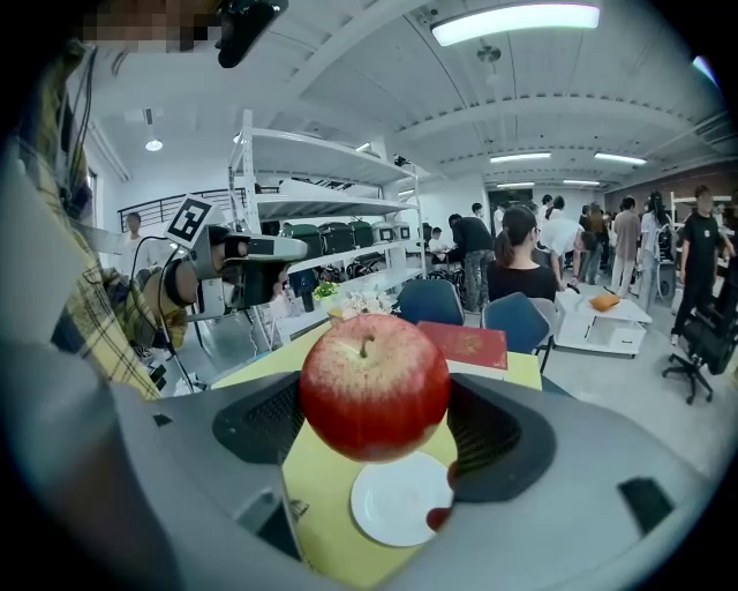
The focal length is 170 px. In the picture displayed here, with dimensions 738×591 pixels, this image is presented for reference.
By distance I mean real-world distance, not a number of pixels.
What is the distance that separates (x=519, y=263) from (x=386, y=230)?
1.430 m

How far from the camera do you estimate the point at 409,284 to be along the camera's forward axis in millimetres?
1082

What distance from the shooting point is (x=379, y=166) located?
156.7cm

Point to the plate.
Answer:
(398, 500)

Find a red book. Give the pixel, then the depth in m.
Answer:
(467, 345), 0.416 m

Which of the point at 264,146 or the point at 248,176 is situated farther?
the point at 264,146

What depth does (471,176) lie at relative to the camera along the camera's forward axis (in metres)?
4.383

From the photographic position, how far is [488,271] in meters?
0.837

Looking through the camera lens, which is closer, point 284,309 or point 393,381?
point 393,381

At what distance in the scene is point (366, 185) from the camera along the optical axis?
221.3 centimetres

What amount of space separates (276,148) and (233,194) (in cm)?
50.9

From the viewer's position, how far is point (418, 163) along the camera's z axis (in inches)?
125.66

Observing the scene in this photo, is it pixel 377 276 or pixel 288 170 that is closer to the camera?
pixel 288 170

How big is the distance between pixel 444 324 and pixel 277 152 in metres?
1.479

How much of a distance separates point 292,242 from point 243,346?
2261mm

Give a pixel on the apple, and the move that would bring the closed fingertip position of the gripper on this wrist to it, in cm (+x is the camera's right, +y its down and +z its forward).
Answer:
[374, 387], offset (0.7, -1.5, -4.5)

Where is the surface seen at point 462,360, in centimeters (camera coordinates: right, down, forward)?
(21.1, 16.7, 37.0)

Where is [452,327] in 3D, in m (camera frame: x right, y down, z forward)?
(0.247, 0.116, 0.512)

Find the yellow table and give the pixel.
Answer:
(308, 463)

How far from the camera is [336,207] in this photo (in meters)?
1.432

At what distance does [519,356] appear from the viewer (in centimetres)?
38.6
